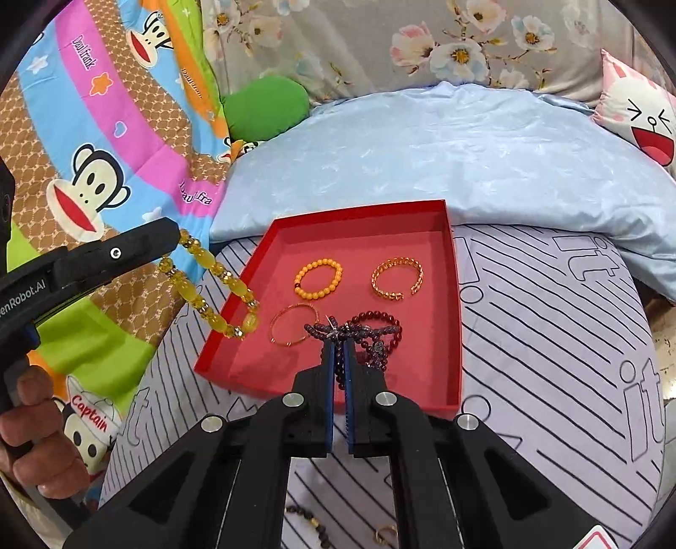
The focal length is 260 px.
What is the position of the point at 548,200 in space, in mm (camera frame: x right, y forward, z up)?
(280, 253, 112)

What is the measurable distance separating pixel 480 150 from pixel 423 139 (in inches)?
4.97

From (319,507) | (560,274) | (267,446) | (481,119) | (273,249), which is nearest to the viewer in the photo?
(267,446)

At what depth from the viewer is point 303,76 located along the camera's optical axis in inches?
31.38

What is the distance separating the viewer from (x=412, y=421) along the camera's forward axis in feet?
0.216

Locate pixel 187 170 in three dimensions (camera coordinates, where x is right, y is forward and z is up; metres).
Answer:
(-0.371, 0.520, 0.279)

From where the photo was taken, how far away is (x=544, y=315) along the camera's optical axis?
198 millimetres

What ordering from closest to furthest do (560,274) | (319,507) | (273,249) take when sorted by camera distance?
(319,507), (560,274), (273,249)

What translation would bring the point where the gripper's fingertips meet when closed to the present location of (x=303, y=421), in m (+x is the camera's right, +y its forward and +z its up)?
(-0.012, -0.057, -0.006)

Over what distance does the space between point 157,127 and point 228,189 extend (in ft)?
0.901

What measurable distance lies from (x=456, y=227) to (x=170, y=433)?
1.467ft

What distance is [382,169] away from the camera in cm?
40.3

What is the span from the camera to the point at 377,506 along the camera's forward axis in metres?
0.145

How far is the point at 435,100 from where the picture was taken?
647 mm

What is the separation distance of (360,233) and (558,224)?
0.910 feet

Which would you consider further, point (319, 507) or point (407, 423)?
point (319, 507)

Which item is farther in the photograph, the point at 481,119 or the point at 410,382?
the point at 481,119

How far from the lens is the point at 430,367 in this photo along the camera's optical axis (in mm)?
210

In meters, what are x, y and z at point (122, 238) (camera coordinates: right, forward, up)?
(-0.098, 0.087, 0.021)

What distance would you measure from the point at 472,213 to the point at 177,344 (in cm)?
44.1

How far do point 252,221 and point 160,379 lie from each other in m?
0.289

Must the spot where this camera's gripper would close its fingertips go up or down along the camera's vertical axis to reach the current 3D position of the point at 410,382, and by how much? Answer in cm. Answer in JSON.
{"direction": "down", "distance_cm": 4.7}

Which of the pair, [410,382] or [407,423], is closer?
[407,423]

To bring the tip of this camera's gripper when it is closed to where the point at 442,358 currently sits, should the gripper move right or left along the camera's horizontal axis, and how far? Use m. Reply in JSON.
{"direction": "right", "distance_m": 0.090}

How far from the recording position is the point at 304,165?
0.510 m

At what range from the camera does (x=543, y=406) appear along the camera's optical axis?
0.487ft

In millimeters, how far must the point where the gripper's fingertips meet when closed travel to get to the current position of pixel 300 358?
140
